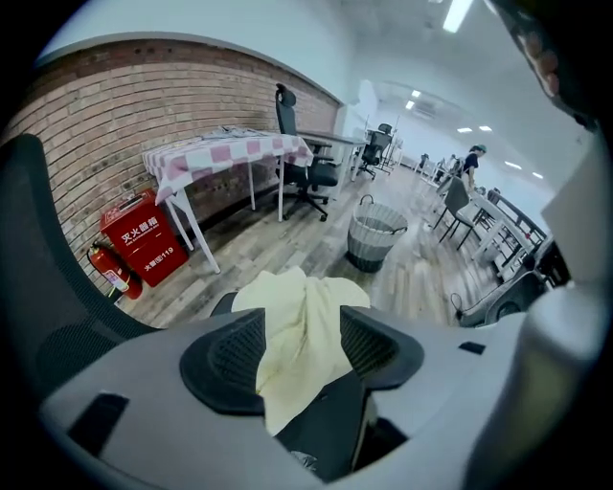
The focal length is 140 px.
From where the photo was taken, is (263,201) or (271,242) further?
(263,201)

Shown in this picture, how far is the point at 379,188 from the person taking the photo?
2545 mm

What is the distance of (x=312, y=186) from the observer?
138.2cm

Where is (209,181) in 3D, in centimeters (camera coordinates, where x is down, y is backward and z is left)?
(-48.2, -99.4, 74.9)

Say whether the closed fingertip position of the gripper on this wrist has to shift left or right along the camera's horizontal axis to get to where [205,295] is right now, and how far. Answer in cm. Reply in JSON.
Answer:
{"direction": "left", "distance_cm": 60.3}

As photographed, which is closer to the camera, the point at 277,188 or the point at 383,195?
the point at 277,188

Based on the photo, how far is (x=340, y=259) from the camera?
3.585 feet

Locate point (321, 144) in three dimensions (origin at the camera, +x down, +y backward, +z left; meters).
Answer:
(-1.038, -1.362, -0.199)

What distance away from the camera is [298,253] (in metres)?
1.095

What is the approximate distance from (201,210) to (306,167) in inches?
36.14

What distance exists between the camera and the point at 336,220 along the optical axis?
148.5 cm

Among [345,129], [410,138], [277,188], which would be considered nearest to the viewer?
[277,188]

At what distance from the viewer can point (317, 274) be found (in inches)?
38.46

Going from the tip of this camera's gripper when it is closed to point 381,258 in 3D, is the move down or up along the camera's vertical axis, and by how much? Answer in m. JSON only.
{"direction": "down", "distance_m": 0.074}

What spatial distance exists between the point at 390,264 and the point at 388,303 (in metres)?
0.382

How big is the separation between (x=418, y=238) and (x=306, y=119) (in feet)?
7.059

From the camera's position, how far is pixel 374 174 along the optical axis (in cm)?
298.7

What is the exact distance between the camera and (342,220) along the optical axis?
4.918ft

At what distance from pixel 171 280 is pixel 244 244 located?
23.46 inches

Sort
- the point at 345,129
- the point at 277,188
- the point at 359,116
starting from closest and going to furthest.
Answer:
1. the point at 277,188
2. the point at 345,129
3. the point at 359,116

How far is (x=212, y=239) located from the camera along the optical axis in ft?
3.549

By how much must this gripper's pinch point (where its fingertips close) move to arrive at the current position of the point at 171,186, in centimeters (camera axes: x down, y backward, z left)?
(-22.4, -22.9, 41.1)

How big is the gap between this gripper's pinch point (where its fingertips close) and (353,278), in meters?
0.963

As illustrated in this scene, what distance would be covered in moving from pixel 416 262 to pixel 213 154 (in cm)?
166.9

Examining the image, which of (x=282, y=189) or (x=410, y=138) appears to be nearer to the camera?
(x=282, y=189)

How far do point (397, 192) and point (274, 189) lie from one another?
2403mm

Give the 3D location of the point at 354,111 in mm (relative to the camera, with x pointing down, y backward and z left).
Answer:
(-3062, -2604, -1227)
